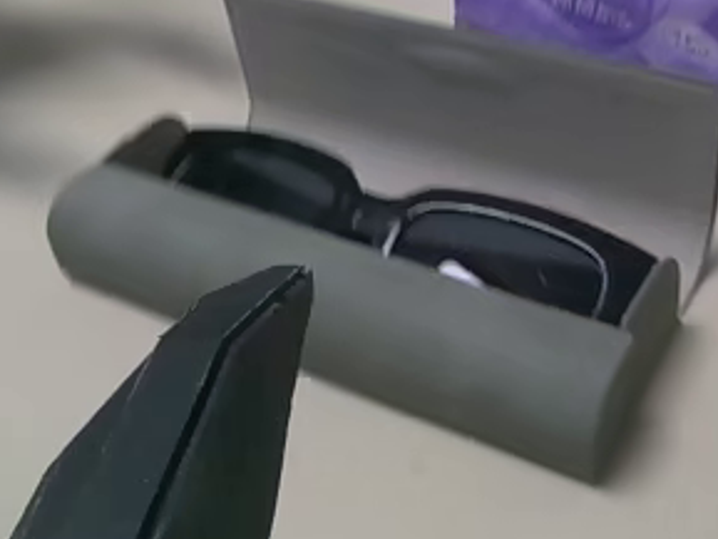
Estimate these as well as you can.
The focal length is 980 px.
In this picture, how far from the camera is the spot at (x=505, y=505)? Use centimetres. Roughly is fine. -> approx. 20 cm
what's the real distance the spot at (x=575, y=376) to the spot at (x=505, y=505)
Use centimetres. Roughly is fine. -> approx. 3 cm
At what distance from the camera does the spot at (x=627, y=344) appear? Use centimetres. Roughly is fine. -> approx. 19 cm
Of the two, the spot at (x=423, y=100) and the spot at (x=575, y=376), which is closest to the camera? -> the spot at (x=575, y=376)
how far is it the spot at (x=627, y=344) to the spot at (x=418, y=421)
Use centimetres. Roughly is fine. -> approx. 5 cm
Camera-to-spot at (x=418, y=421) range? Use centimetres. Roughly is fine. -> approx. 22 cm
